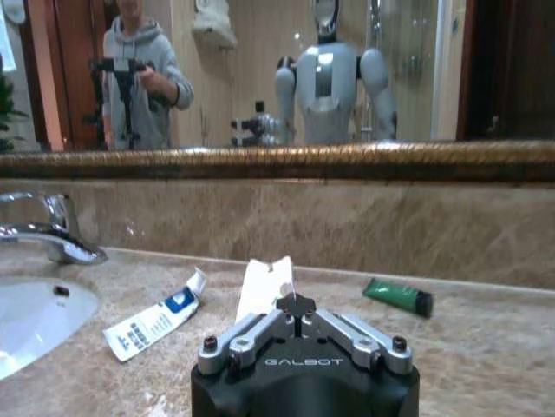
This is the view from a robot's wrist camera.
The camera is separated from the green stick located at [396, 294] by 42.1 cm.
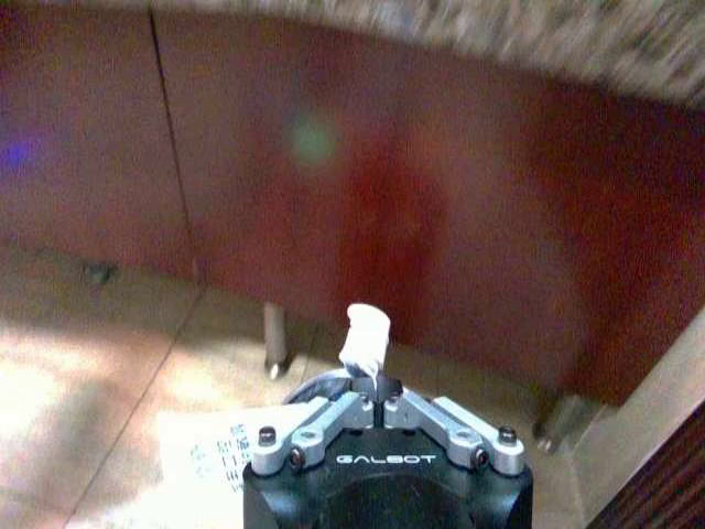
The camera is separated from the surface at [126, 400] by 72.4 cm.
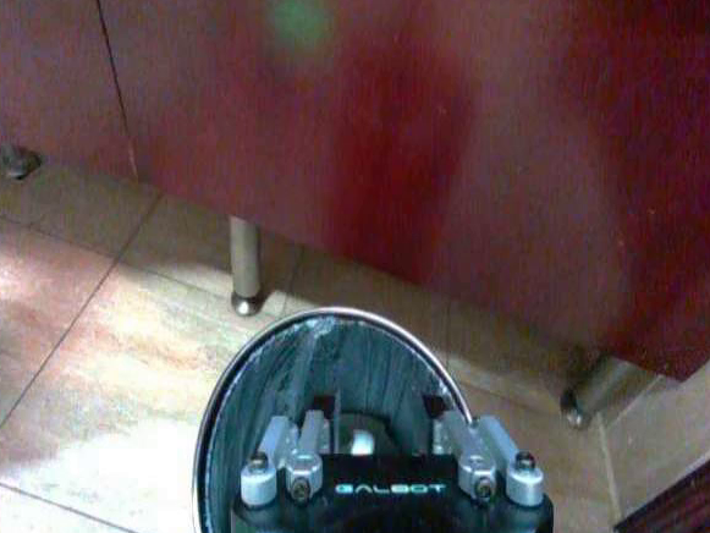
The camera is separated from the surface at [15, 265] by 67.4 cm.
